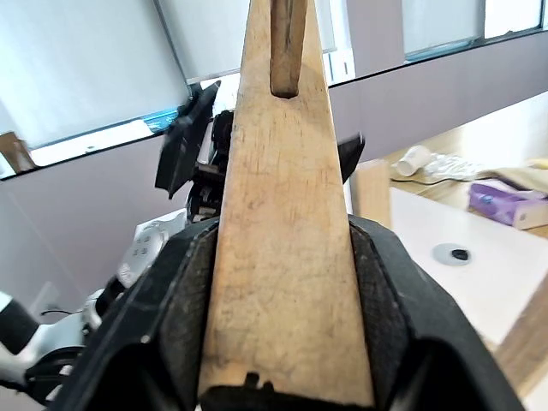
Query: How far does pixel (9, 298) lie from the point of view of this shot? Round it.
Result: 31 cm
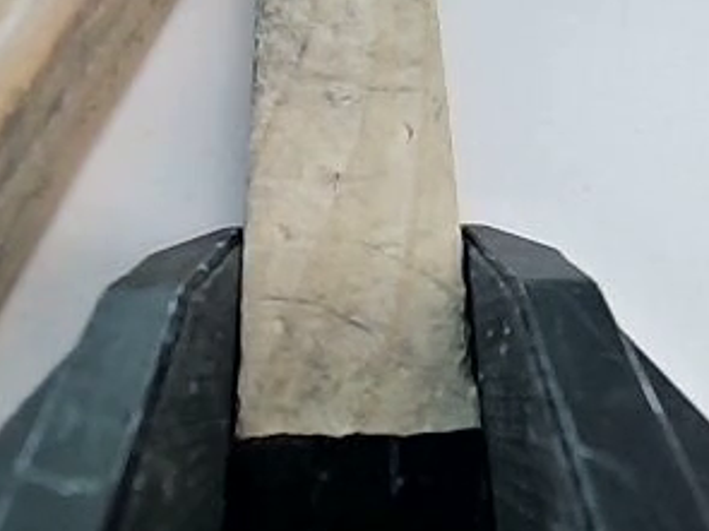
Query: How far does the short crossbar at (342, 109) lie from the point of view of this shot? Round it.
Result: 10 cm
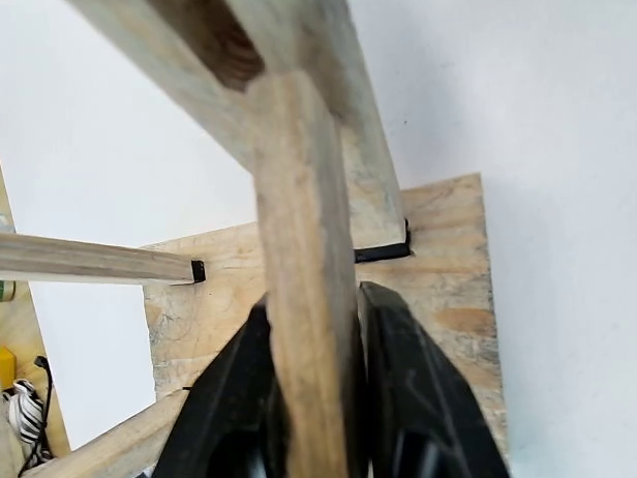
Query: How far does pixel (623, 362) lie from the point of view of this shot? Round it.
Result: 12 cm
